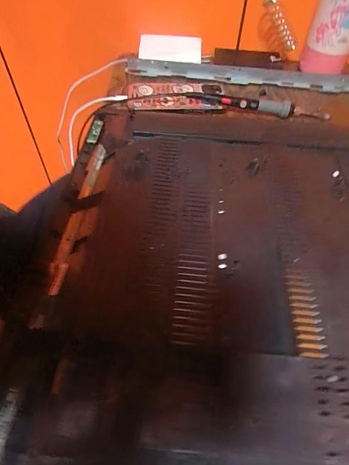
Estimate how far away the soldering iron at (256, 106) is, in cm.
43.7
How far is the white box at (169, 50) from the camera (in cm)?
51.8
